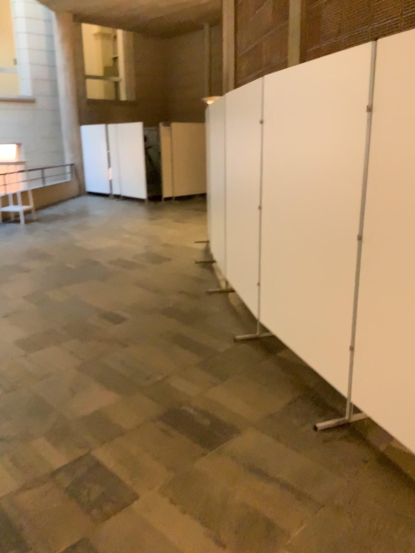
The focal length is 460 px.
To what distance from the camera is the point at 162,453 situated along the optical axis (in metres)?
2.33

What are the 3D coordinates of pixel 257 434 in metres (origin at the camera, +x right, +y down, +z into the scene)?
(0.27, 0.87, 2.47)

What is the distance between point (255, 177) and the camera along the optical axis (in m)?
3.62

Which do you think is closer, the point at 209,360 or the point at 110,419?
the point at 110,419

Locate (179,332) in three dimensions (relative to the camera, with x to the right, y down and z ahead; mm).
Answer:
(-223, 512, 3799)

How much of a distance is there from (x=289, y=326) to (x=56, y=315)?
7.16 feet

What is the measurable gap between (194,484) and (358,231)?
1425 mm

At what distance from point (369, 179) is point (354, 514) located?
147cm

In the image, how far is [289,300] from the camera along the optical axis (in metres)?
3.12

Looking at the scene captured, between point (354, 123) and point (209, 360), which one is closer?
point (354, 123)

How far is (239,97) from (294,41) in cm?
65

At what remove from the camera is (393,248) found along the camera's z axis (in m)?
2.10

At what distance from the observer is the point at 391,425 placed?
2.23 metres

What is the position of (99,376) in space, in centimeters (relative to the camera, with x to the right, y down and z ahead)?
(-72, 71, 312)

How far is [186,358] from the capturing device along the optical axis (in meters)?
3.35

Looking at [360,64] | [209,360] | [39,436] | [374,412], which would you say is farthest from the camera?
[209,360]

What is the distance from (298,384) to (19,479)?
5.54ft

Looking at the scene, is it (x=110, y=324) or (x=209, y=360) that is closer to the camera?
(x=209, y=360)

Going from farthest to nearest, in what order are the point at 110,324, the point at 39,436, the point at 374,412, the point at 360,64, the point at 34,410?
the point at 110,324 → the point at 34,410 → the point at 39,436 → the point at 374,412 → the point at 360,64

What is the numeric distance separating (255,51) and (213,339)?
2.65 m

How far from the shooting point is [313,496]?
204 cm

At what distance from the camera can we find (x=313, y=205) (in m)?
2.68

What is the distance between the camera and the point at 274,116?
304 cm
